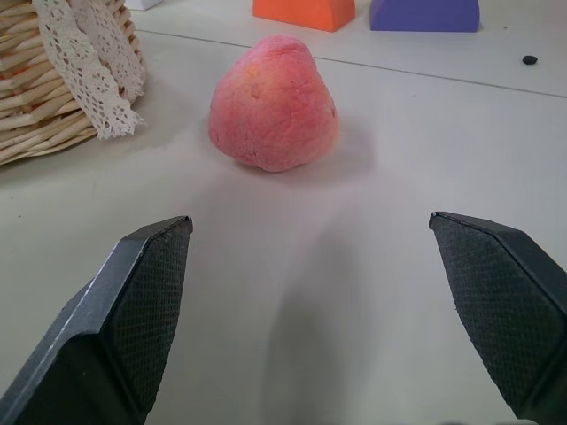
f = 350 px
Operator: How broad is the round pink peach at (x=275, y=117)?
A: 6.3 centimeters
B: 4.4 centimeters
Robot: A
